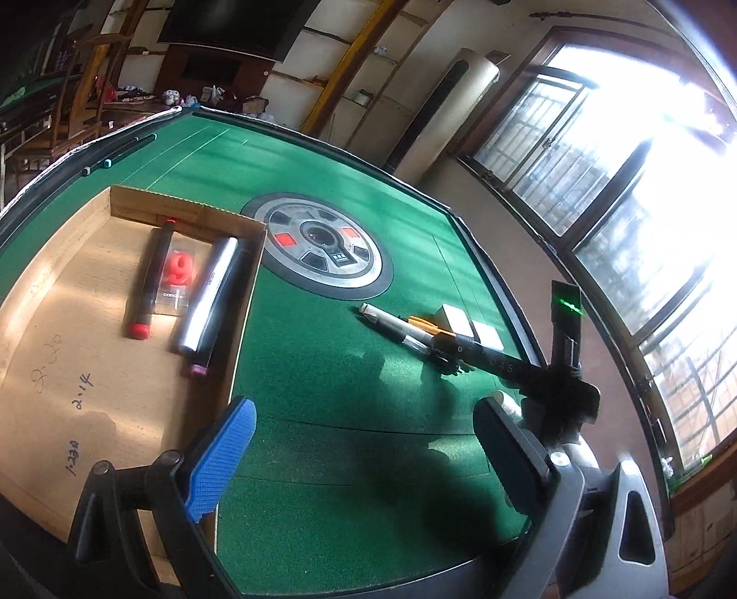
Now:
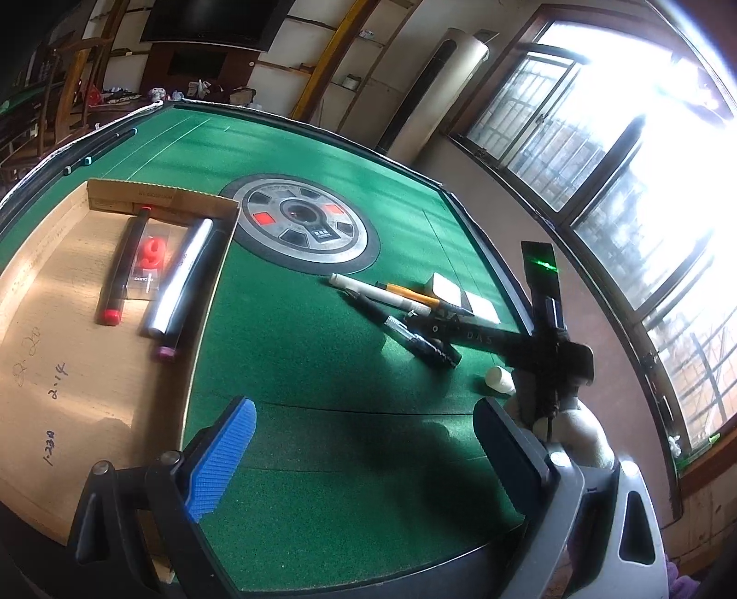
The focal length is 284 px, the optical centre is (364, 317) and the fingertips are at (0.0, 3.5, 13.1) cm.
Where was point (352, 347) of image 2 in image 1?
[369, 371]
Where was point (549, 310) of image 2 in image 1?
[566, 349]
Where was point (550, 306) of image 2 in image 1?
[568, 345]
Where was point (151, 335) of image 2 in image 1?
[181, 352]
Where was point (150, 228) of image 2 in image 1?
[175, 242]
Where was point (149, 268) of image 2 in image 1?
[176, 284]
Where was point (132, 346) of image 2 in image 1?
[161, 361]
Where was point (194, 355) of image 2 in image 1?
[229, 377]
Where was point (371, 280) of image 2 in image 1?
[386, 306]
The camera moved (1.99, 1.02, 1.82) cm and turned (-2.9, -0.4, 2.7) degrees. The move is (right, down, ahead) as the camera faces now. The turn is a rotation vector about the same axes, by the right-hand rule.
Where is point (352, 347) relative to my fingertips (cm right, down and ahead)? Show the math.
Same point in image 1: (369, 371)
Lens distortion: small
With the camera's turn undone = (369, 371) rotated by (2.9, 0.4, -2.7) degrees = (373, 356)
Disparity in x = 373 − 352 = 21 px
Pixels from centre = 373 − 364 = 9 px
Depth = (focal length × move right − pixels from centre × move ahead) ÷ disparity = (284 × 1.99 − 9 × 1.82) ÷ 21 = (565.16 − 16.38) ÷ 21 = 548.78 ÷ 21 = 26.1 cm
Right of the camera = (x − centre x) × depth ÷ focal length = (352 − 364) × 26.1 ÷ 284 = -1.1 cm
Down from the camera = (y − centre y) × depth ÷ focal length = (347 − 317) × 26.1 ÷ 284 = 2.8 cm
From the fingertips = (right, down, depth) − fingertips = (-1.1, 2.8, 26.1) − (0.0, 3.5, 13.1) = (-1.1, -0.7, 13.0) cm
Is that point where the fingertips would close? no
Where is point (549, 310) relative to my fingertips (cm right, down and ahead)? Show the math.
Same point in image 1: (566, 349)
Lens distortion: too large to triangulate
Estimated depth ≈ 18.1 cm
Right of the camera ≈ 14.0 cm
Down from the camera ≈ -0.6 cm
From the fingertips = (right, down, depth) − fingertips = (14.0, -0.6, 18.1) − (0.0, 3.5, 13.1) = (14.0, -4.1, 5.0) cm
Is that point where the fingertips would close? no
